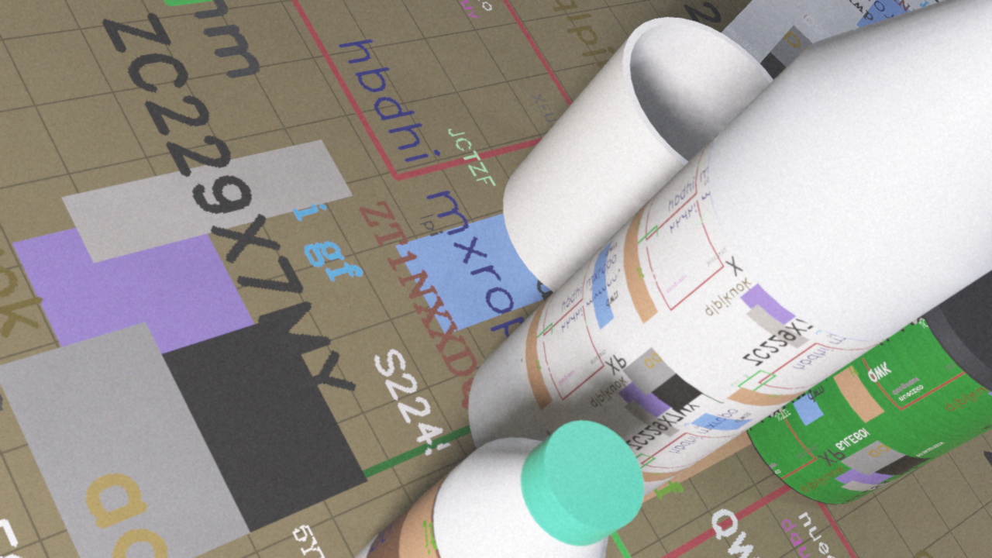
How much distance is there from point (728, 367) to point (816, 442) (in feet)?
0.471

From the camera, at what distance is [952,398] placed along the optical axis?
0.440 metres

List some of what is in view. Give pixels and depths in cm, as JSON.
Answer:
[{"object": "bottle", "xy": [523, 501], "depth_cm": 32.8}]

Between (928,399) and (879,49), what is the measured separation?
0.586ft

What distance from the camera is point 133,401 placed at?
1.304ft

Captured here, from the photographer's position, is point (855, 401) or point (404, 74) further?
point (404, 74)

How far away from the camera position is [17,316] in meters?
0.393

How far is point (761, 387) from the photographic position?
363 millimetres

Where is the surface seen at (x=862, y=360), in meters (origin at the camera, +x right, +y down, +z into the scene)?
(0.134, 0.030, 0.458)

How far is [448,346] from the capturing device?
46.6 cm

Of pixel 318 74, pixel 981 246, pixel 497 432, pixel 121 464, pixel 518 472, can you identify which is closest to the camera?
pixel 981 246

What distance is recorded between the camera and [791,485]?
0.504m

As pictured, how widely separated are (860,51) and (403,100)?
243 millimetres

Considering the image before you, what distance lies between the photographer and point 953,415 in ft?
1.463

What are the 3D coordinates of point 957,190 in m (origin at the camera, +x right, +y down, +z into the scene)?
(0.110, -0.021, 0.299)

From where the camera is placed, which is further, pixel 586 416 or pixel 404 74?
pixel 404 74

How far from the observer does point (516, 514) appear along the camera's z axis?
328mm

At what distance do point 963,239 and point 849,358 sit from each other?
59mm
